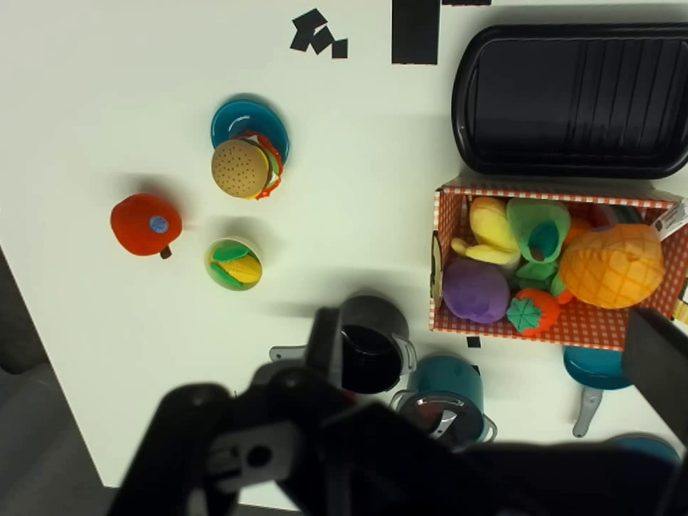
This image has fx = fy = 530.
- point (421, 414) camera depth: 69.6 centimetres
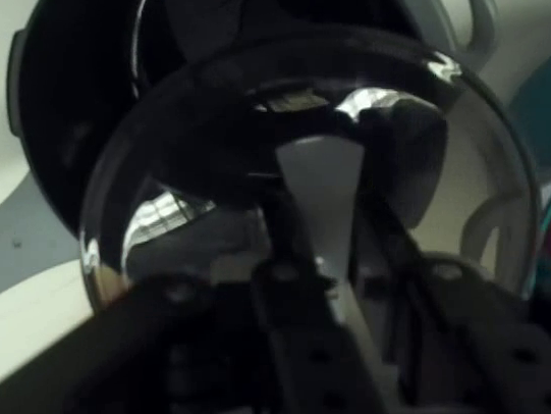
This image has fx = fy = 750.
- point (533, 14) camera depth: 25.8 centimetres
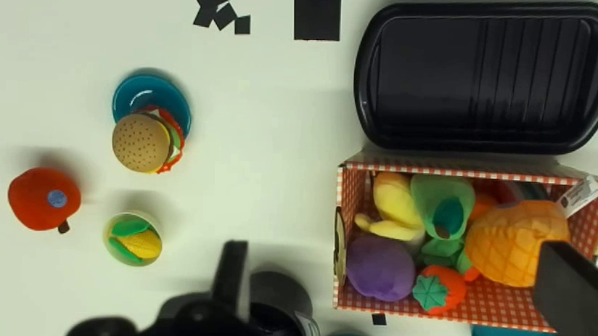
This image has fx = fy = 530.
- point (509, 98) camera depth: 56.3 centimetres
